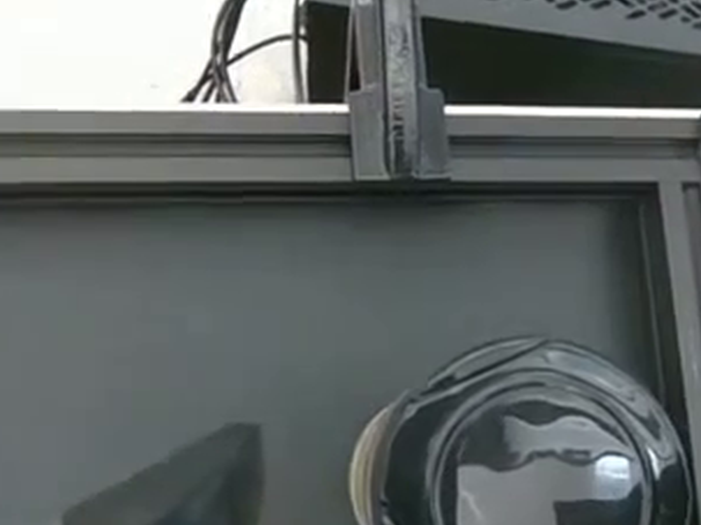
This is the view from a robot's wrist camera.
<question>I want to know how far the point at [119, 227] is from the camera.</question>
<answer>21.0 centimetres</answer>
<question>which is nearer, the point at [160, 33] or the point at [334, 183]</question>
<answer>the point at [334, 183]</answer>
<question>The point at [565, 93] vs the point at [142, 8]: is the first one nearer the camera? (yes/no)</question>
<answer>yes</answer>
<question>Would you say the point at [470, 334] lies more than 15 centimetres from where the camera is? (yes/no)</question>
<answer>yes</answer>
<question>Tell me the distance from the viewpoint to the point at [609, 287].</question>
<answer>20.9 centimetres</answer>
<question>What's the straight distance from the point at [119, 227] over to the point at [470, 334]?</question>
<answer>9.9 centimetres</answer>
